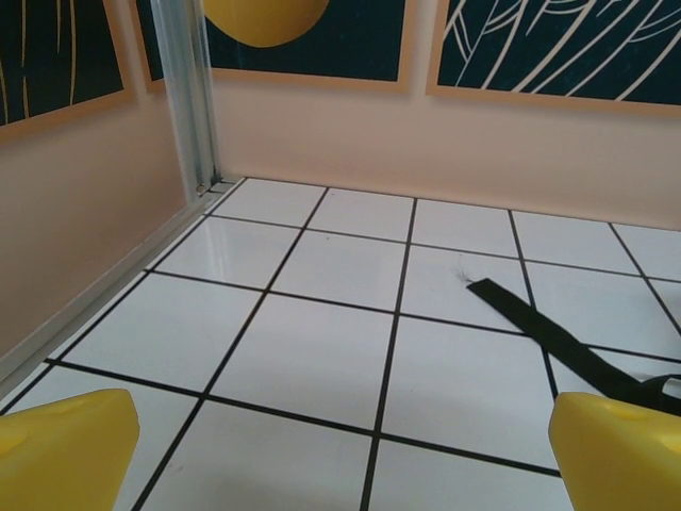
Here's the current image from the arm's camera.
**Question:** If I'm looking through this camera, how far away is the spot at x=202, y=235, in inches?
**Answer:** 15.2

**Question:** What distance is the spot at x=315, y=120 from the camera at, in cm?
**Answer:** 48.5

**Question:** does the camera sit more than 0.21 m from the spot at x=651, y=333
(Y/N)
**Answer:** Y

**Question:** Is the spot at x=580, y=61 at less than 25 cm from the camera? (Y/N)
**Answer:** N

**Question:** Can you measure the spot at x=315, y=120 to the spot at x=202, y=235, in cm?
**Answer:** 19.6

